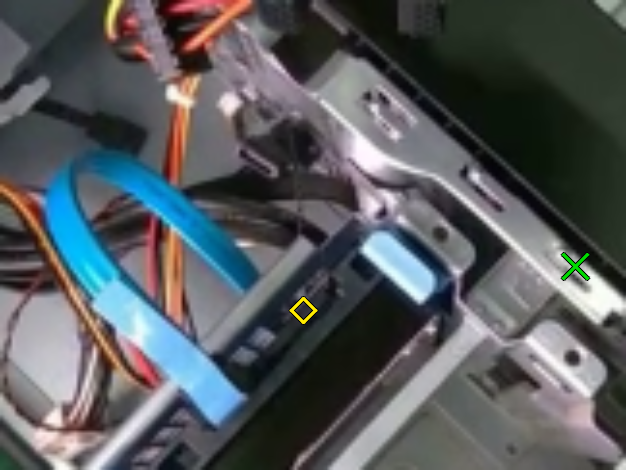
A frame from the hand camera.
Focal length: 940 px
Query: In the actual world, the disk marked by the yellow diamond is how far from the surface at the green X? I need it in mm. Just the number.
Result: 56
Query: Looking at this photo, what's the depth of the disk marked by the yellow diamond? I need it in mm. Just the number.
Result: 193
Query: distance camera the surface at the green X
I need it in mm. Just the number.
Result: 172
